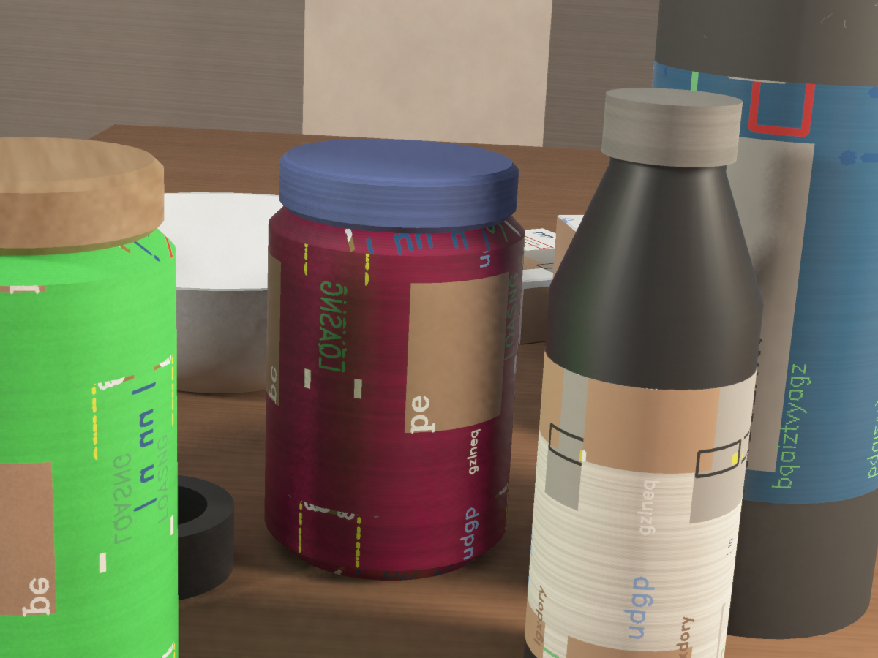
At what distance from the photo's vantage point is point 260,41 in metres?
2.89

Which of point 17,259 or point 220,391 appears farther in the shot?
point 220,391

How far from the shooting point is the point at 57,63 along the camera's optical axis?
3001 millimetres

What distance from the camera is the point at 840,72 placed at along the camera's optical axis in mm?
349

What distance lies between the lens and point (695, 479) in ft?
1.05

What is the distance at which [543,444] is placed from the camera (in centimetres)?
33.7

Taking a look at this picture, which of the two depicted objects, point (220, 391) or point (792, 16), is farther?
point (220, 391)

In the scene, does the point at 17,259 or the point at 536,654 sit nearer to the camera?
the point at 17,259

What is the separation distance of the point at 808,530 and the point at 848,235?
3.18 inches

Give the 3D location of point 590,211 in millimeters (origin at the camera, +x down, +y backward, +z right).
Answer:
(-26, -324, 34)

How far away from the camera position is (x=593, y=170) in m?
1.09

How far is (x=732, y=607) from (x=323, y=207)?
15.5 cm

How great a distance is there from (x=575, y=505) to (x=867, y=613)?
0.13 meters

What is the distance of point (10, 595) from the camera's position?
11.90 inches

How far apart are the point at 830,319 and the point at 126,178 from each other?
0.595 feet

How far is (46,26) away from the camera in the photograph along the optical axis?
9.793 feet

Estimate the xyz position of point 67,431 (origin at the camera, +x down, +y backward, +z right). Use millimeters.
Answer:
(21, -295, -76)
